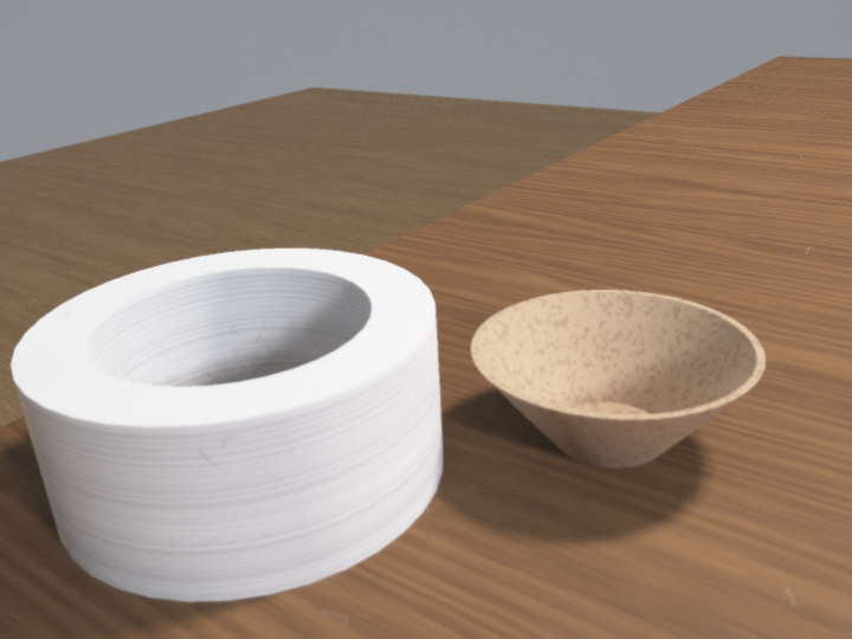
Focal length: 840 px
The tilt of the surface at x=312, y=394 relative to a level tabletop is 1°.
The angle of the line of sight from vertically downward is 65°.
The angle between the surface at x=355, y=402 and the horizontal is 90°.
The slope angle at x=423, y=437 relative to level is 90°.
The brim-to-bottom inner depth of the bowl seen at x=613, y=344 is 28 millimeters.
